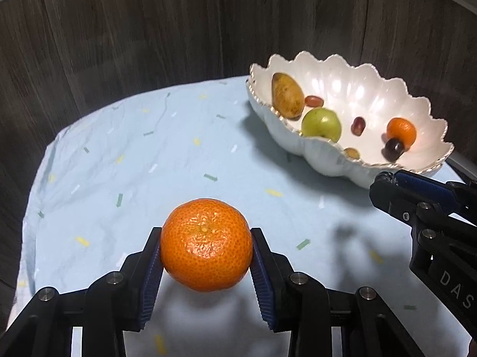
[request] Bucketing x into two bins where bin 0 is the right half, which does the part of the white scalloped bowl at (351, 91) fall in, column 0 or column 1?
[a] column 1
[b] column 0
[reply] b
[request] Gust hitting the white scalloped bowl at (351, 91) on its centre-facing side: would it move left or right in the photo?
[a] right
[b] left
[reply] a
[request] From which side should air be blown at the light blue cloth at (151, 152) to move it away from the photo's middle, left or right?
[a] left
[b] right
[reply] b
